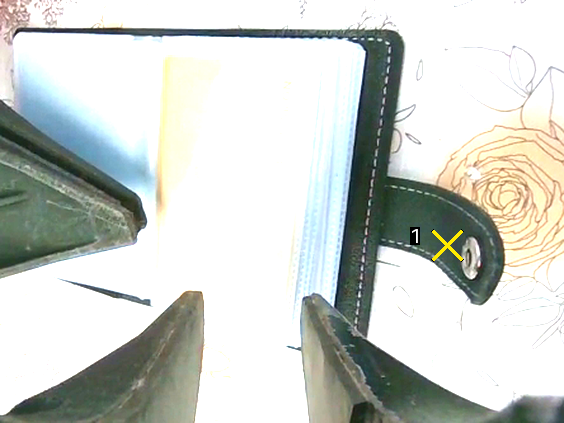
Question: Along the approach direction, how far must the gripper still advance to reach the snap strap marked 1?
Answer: ~2.0 centimetres

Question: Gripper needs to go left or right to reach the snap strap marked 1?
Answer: Right

